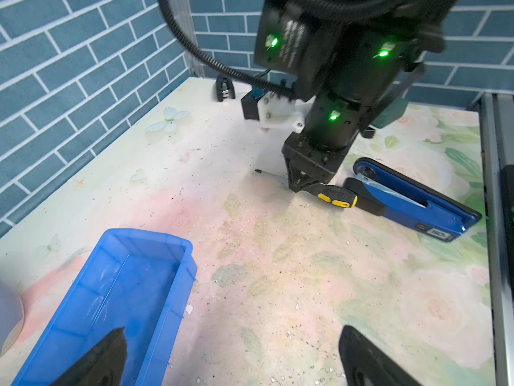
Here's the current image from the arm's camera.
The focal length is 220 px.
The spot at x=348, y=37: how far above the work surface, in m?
Approximately 0.217 m.

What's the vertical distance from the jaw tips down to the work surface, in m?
Approximately 0.183 m.

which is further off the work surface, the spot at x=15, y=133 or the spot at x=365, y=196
The spot at x=15, y=133.

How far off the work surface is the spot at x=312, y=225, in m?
Approximately 0.000 m.

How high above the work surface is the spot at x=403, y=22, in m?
Approximately 0.227 m.

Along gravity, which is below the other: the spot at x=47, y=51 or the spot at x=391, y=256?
The spot at x=391, y=256.

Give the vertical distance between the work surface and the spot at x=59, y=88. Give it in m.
Approximately 0.125 m.

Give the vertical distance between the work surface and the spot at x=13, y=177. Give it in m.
Approximately 0.048 m.

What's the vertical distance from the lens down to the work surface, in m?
Approximately 0.287 m.

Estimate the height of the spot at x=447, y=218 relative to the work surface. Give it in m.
Approximately 0.029 m.

